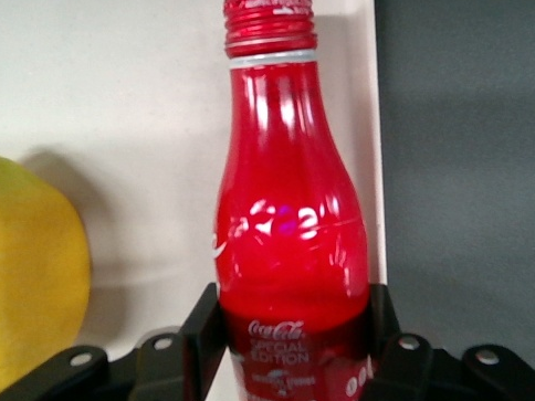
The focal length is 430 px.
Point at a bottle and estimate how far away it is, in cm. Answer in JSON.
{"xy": [289, 225], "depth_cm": 12.4}
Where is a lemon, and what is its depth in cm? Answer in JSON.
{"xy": [16, 274], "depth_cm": 13.5}
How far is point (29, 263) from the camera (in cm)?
13.9
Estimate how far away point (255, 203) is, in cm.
12.6
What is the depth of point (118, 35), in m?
0.163
